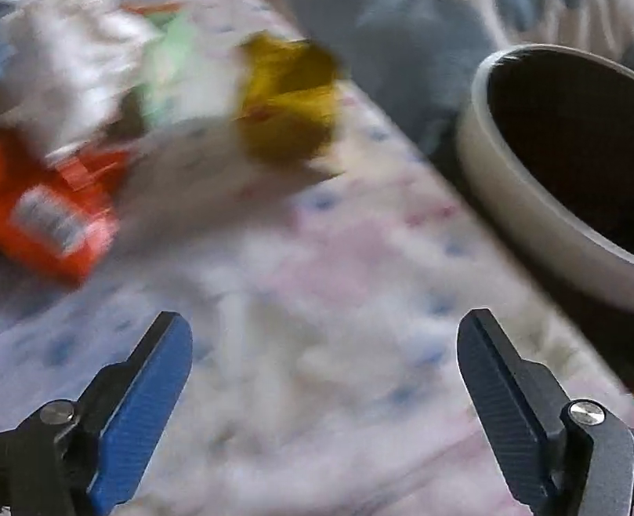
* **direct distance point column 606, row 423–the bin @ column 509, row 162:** 15.8 centimetres.
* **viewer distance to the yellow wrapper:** 17.9 centimetres.
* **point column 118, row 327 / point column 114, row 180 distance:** 7.0 centimetres.
